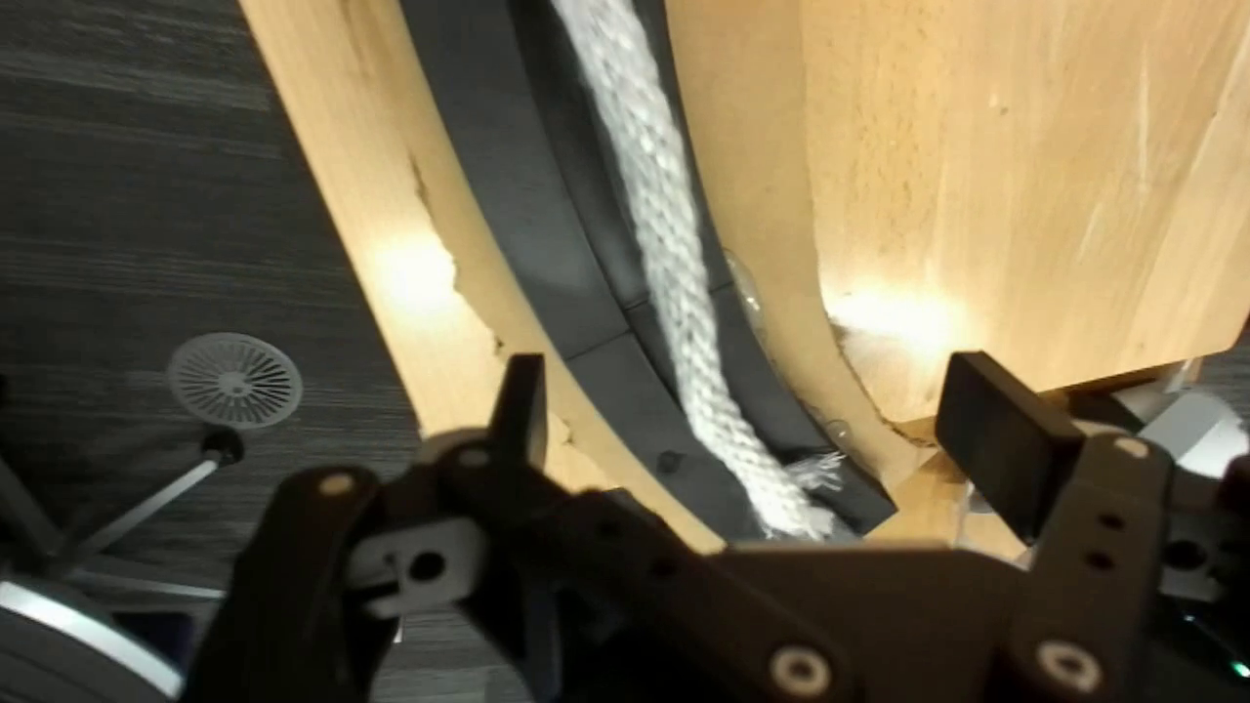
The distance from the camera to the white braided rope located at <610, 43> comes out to 17.8 cm.
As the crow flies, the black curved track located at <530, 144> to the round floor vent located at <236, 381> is 138.8 cm.
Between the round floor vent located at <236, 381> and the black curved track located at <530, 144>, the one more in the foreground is the black curved track.
